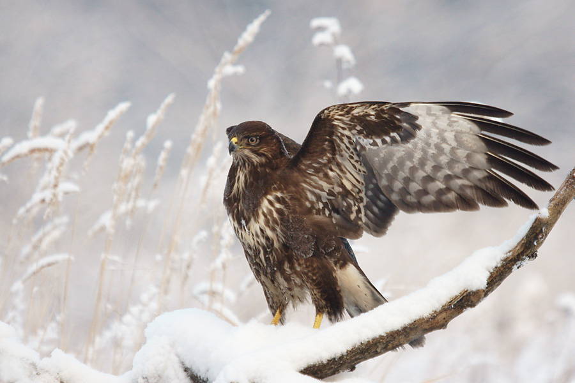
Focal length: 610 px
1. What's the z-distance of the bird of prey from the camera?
872 millimeters
